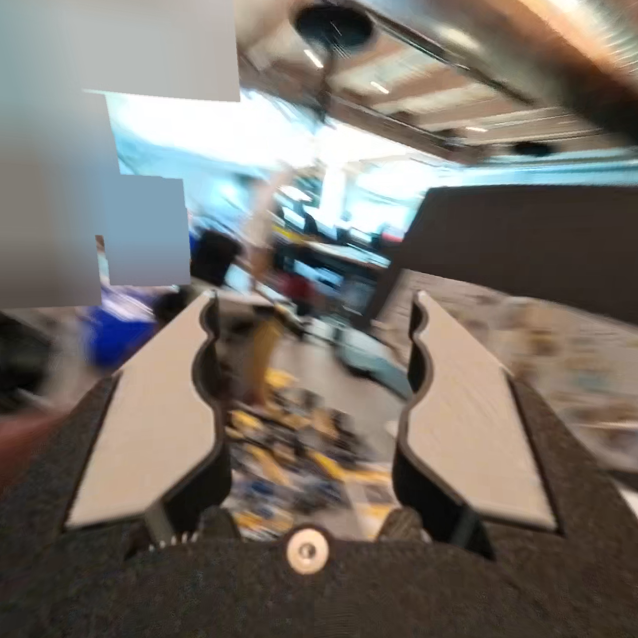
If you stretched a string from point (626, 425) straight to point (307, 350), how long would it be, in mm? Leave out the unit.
642
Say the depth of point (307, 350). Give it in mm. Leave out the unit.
892
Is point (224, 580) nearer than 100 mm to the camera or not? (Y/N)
Y
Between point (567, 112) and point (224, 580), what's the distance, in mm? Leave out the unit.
4932
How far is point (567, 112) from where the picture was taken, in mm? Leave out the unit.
3703
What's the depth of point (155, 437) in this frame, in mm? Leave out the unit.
73
